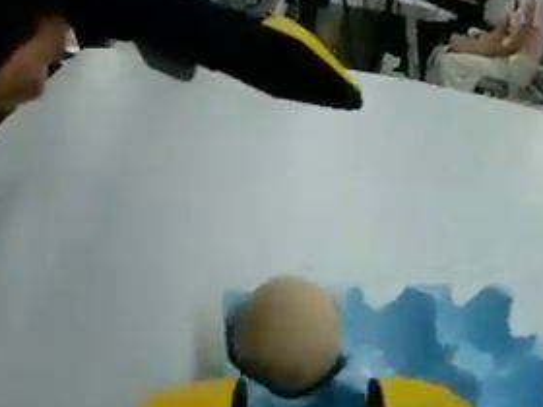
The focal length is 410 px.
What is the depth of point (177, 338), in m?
0.170
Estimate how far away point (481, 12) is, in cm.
214.1
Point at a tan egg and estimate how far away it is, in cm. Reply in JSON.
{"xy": [287, 330], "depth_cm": 13.1}
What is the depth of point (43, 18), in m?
0.130
